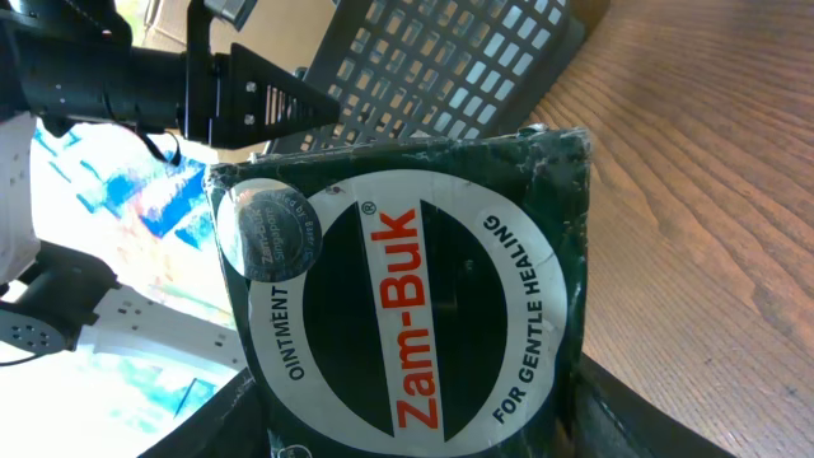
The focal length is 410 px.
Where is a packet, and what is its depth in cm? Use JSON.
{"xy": [402, 246], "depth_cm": 6.9}
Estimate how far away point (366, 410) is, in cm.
7.5
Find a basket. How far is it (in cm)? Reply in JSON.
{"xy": [436, 68], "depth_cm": 48.4}
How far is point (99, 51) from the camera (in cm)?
27.2
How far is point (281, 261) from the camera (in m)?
0.07
